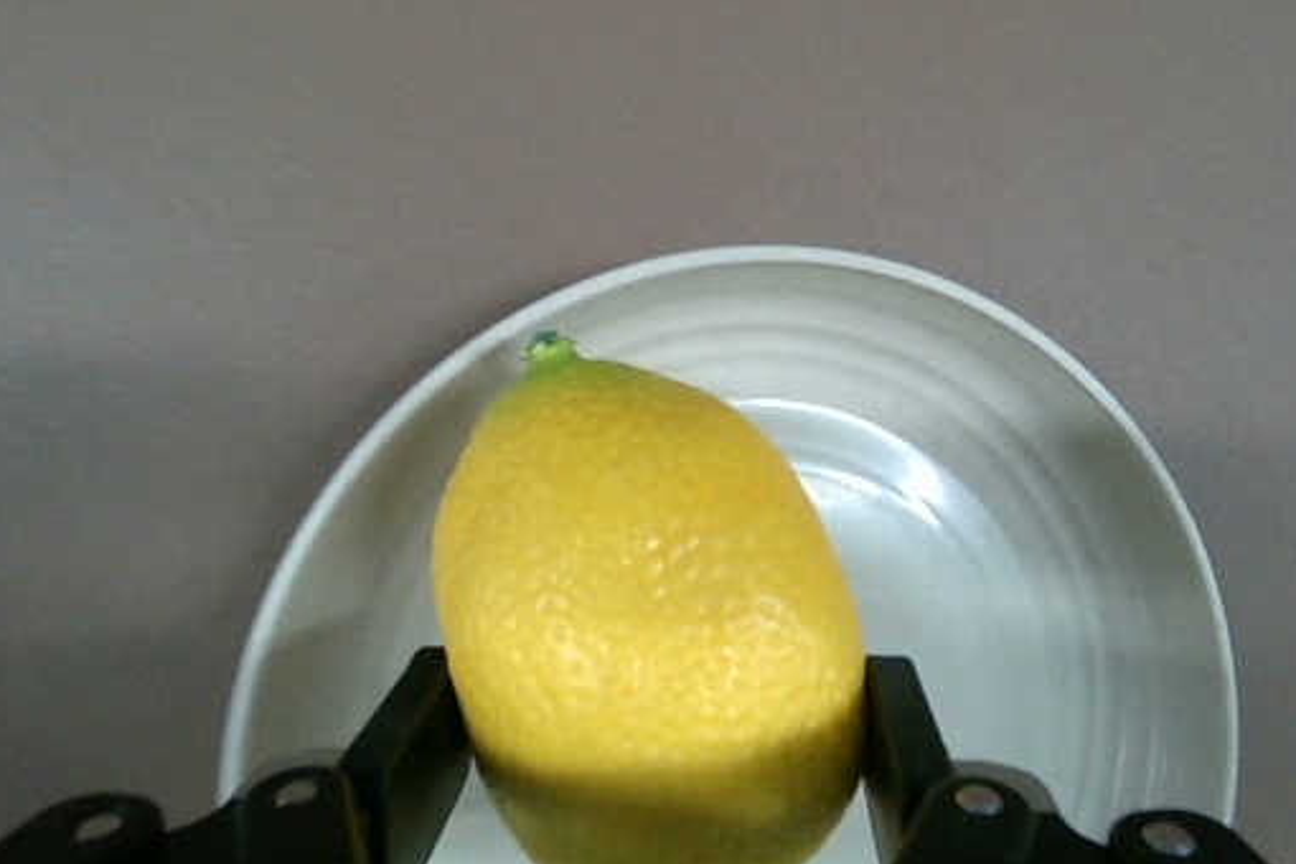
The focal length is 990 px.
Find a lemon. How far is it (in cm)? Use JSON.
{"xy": [641, 621], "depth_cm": 11.6}
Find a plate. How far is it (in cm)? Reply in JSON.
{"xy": [1050, 519], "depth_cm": 20.6}
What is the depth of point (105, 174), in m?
0.187
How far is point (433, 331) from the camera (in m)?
0.198
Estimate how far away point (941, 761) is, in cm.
12.4
